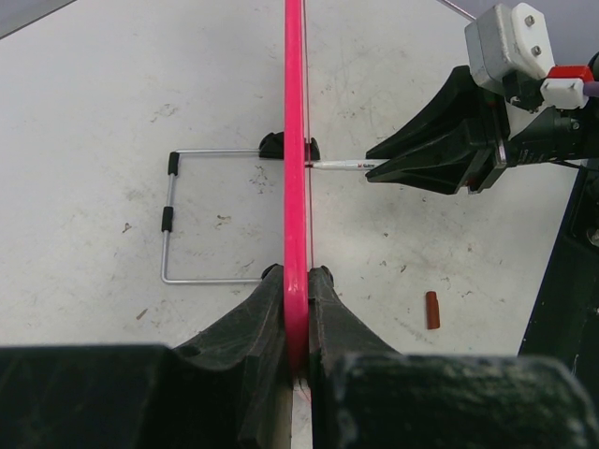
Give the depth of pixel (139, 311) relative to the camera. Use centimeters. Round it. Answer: 38 cm from the camera.
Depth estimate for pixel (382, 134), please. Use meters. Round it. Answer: About 0.53 m.
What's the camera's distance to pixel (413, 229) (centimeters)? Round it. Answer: Its depth is about 48 cm.
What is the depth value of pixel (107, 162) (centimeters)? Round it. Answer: 44 cm.
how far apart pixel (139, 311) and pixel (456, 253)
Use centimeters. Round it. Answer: Just about 35 cm.
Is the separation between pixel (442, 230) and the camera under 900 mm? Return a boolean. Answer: True
